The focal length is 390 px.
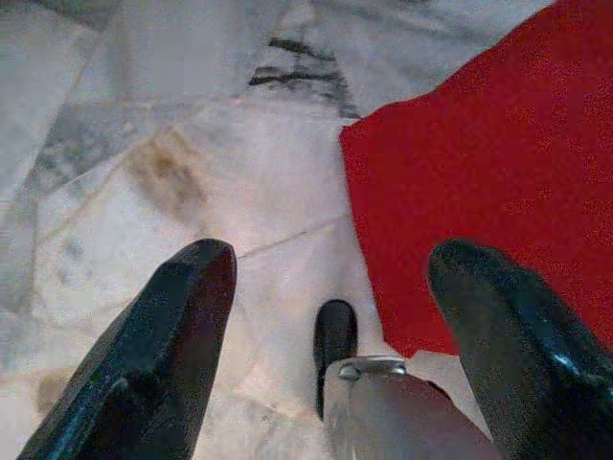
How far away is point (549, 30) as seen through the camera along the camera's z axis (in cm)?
35.9

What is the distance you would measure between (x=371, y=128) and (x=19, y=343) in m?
0.684

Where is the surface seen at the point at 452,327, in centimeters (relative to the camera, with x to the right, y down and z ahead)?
(3.5, 2.4, 9.4)

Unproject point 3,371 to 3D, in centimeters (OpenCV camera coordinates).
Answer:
(-51.4, 24.3, 65.1)

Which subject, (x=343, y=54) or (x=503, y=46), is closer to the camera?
(x=503, y=46)

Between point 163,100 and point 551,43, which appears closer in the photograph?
point 551,43

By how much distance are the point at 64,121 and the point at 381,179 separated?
56.8 cm

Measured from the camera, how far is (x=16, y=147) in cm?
68.6

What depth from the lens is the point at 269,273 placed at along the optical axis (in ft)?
2.118

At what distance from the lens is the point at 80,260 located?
0.662 metres

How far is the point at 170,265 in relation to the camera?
0.249 feet

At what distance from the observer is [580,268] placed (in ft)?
1.137

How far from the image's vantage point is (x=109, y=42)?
2.292 ft

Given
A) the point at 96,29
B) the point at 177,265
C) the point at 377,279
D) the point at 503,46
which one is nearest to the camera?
the point at 177,265

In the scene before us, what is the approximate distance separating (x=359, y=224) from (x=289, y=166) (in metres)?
0.157

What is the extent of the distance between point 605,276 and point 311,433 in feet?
1.577

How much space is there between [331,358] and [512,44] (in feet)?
1.528

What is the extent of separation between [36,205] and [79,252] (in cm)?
11.6

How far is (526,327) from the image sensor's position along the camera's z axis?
6.4 cm

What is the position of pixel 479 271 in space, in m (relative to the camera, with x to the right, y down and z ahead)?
(0.035, 0.009, 0.079)

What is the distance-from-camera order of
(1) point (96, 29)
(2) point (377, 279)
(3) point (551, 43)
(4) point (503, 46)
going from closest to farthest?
1. (3) point (551, 43)
2. (4) point (503, 46)
3. (2) point (377, 279)
4. (1) point (96, 29)

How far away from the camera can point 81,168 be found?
2.221ft
